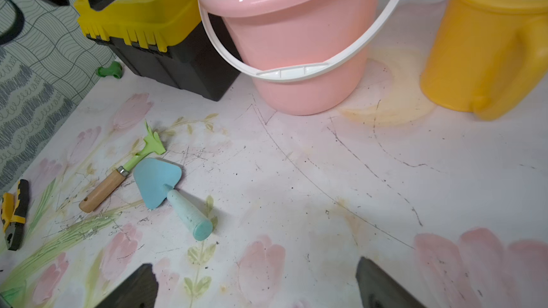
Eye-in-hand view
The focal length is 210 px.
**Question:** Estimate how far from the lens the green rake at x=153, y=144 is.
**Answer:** Around 407 millimetres.

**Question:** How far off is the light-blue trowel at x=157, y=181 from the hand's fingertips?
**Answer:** Around 304 millimetres.

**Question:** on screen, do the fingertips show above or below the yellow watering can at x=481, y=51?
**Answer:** Below.

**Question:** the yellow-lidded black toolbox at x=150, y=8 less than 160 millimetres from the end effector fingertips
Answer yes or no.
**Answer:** No.

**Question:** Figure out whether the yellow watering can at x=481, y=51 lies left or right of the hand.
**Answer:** Right.

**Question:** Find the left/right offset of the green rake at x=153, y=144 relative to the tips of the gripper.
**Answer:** Left 194 millimetres.

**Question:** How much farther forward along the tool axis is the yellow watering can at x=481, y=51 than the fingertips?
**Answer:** Around 163 millimetres.

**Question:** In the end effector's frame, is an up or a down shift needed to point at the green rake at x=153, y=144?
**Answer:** Down.

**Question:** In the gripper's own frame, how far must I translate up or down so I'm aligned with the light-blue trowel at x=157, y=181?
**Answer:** Down 110 millimetres.

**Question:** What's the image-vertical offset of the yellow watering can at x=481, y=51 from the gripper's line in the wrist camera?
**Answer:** Up 77 millimetres.

